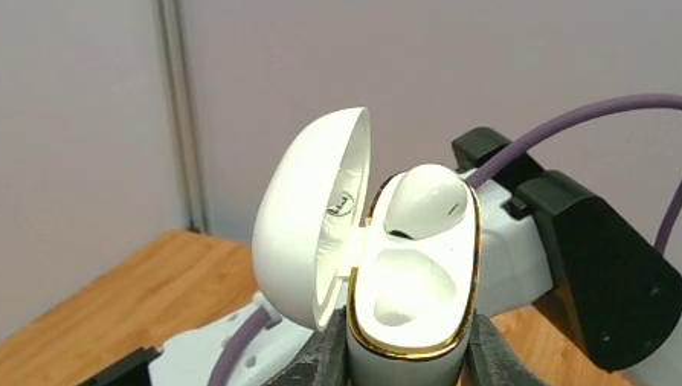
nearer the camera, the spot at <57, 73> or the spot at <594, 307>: the spot at <594, 307>
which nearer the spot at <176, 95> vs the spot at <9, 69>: the spot at <9, 69>
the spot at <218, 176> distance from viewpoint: 1054mm
